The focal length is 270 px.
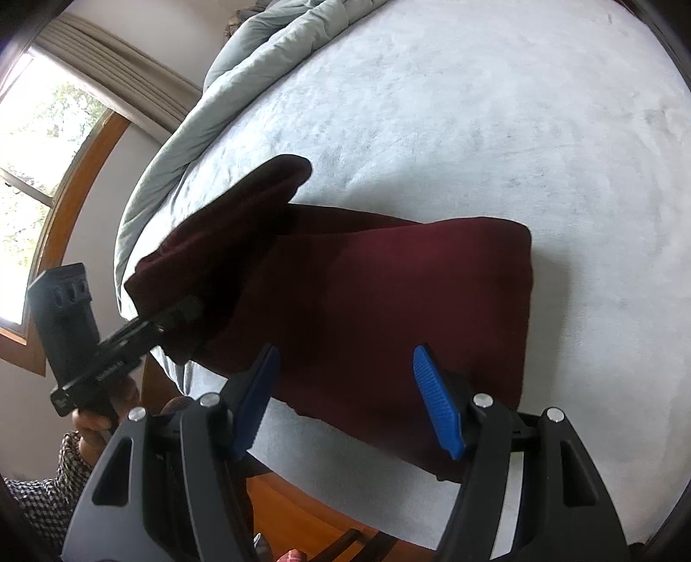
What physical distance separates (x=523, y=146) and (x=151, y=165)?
0.814 metres

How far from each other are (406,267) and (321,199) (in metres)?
0.156

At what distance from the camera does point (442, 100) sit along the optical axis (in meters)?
0.241

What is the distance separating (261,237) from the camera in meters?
0.213

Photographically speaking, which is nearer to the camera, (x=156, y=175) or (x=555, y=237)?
(x=555, y=237)

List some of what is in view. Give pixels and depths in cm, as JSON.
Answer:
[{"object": "pants", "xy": [410, 303], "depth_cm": 14.6}]

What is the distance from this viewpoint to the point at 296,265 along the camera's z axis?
194mm

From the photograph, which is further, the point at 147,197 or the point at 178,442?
the point at 147,197

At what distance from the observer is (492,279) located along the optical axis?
124 millimetres

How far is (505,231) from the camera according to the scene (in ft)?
0.411

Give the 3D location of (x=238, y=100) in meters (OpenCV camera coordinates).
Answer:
(-0.296, -0.504, 0.542)

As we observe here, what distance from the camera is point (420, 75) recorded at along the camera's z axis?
28.2 cm

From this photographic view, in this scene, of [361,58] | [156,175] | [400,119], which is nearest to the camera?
[400,119]

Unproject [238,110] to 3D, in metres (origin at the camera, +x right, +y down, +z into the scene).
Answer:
(-0.305, -0.489, 0.575)

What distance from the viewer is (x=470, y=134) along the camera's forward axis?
0.204 meters

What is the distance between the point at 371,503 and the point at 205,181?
1.998ft

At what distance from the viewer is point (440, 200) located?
0.199 metres

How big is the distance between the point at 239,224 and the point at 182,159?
613 mm
